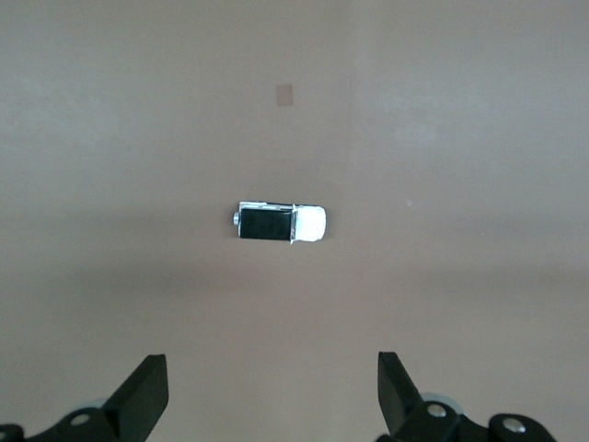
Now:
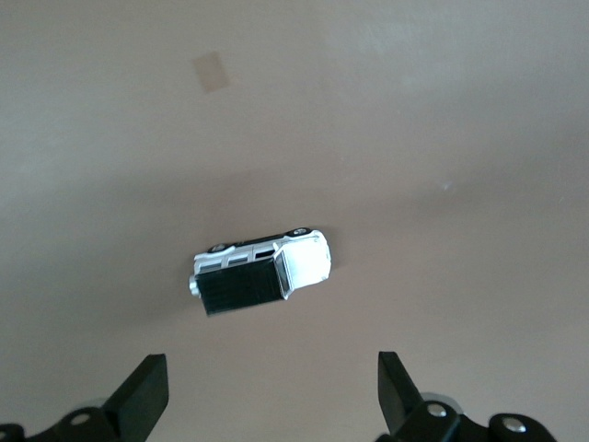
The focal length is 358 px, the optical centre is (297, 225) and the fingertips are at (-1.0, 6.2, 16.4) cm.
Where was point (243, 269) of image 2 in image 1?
[271, 213]
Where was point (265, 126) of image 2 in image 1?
[306, 135]
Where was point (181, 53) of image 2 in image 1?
[270, 79]
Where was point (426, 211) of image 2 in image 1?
[394, 216]
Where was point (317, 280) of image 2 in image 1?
[313, 240]
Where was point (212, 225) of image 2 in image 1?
[254, 187]
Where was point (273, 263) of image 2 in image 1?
[290, 215]
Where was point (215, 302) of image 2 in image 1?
[248, 230]
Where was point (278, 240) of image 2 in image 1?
[295, 206]
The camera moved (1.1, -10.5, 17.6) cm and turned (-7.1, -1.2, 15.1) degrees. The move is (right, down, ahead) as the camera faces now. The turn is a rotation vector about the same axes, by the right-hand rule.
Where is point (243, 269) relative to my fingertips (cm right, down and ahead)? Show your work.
In image 1: (271, 213)
Lens distortion: small
With the camera's turn undone = (271, 213) rotated by (7.1, 1.2, -15.1) degrees = (270, 175)
Shift in y = 175 − 269 = -94 px
Pixels from centre = 175 − 225 = -50 px
Depth = (focal length × move down − pixels from centre × move ahead) / shift = (358 × (-10.5) − (-50) × 17.6) / (-94) = (-3759 − (-880)) / (-94) = -2879 / (-94) = 30.6 cm
Right of the camera = (x − centre x) × depth / focal length = (243 − 297) × 30.6 / 358 = -4.6 cm
Down from the camera = (y − centre y) × depth / focal length = (269 − 225) × 30.6 / 358 = 3.8 cm
Offset = (right, down, depth) − fingertips = (-4.6, 3.8, 30.6) − (-1.0, 6.2, 16.4) = (-3.6, -2.4, 14.2) cm
Would the fingertips close on that exact spot? no
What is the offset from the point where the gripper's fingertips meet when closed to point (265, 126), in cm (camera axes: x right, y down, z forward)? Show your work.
In image 1: (306, 135)
Lens distortion: small
With the camera's turn undone = (306, 135) rotated by (7.1, 1.2, -15.1) degrees = (283, 86)
Shift in y = 86 − 126 = -40 px
Pixels from centre = 86 − 225 = -139 px
Depth = (focal length × move down − pixels from centre × move ahead) / shift = (358 × (-10.5) − (-139) × 17.6) / (-40) = (-3759 − (-2446.4)) / (-40) = -1312.6 / (-40) = 32.8 cm
Right of the camera = (x − centre x) × depth / focal length = (265 − 297) × 32.8 / 358 = -2.9 cm
Down from the camera = (y − centre y) × depth / focal length = (126 − 225) × 32.8 / 358 = -9.1 cm
Offset = (right, down, depth) − fingertips = (-2.9, -9.1, 32.8) − (-1.0, 6.2, 16.4) = (-1.9, -15.3, 16.4) cm
Would the fingertips close on that exact spot? no
